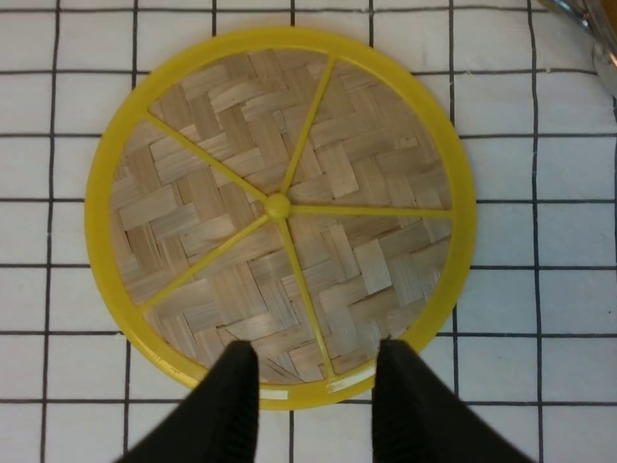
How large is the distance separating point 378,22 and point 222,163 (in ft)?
0.43

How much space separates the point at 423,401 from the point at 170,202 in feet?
0.81

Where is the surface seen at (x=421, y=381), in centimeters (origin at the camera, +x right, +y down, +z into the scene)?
(1.9, 2.5, 9.6)

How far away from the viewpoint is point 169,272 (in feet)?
1.03

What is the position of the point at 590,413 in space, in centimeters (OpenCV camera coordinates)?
(16.1, 10.4, 33.3)

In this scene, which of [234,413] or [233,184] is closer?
[234,413]

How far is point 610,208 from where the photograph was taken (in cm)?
34.2

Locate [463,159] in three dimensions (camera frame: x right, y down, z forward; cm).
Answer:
(8.7, -4.1, 32.8)

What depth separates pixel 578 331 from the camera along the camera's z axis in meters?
0.34

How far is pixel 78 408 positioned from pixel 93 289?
0.223 feet

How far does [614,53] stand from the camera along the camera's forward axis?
0.31 metres

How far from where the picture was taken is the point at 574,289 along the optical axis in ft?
1.11

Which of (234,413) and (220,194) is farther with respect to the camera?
(220,194)

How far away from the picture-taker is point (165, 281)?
1.028ft

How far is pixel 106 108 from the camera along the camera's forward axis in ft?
1.14

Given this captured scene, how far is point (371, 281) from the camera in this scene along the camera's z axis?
1.021 feet

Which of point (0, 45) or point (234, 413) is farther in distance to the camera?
point (0, 45)

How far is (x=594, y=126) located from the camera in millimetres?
346

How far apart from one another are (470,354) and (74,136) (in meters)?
0.26

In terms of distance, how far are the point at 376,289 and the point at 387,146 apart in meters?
0.08

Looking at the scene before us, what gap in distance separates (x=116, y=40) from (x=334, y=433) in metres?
0.27
